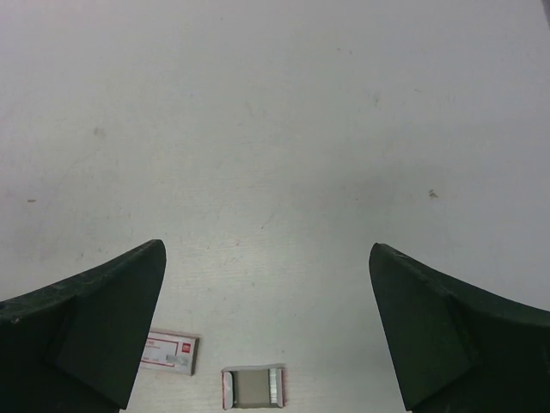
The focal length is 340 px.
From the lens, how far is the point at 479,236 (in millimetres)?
383

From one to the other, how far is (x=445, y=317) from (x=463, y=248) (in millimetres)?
345

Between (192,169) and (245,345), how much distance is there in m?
0.227

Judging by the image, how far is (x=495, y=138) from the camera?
1.340 ft

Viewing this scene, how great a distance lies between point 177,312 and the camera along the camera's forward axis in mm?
400

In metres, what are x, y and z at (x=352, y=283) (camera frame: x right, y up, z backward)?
(0.091, -0.089, -0.386)

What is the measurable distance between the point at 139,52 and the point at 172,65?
5.9cm

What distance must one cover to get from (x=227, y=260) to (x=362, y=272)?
159 mm

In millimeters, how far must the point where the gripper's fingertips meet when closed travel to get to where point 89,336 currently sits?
78

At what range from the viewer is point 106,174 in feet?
1.490

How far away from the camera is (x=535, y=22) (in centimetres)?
44.0

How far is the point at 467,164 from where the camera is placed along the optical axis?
40.4 cm

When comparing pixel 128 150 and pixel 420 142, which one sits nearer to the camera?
pixel 420 142

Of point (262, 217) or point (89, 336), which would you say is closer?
point (89, 336)

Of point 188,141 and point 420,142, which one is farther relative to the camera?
point 188,141

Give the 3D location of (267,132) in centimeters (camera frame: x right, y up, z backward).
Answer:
(-0.7, 9.4, -44.3)

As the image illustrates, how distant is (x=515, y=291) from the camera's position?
1.199 ft

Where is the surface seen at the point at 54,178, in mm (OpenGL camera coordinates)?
(-301, 37, -461)

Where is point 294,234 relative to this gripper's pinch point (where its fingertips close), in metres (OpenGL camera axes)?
(0.028, -0.016, -0.258)

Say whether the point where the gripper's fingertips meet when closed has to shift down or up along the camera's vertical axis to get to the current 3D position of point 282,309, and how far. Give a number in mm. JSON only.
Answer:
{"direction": "down", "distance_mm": 100}

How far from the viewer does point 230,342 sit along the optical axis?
0.385 metres

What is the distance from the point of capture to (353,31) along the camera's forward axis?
18.34 inches

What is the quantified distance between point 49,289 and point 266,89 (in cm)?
41.7

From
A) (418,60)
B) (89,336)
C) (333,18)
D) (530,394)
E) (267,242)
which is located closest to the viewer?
(530,394)

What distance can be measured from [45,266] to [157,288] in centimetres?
38.2

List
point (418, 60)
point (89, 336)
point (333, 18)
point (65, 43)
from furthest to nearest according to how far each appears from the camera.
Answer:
1. point (65, 43)
2. point (333, 18)
3. point (418, 60)
4. point (89, 336)

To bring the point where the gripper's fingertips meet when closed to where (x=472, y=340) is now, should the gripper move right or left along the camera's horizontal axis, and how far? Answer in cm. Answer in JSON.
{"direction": "right", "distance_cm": 4.7}
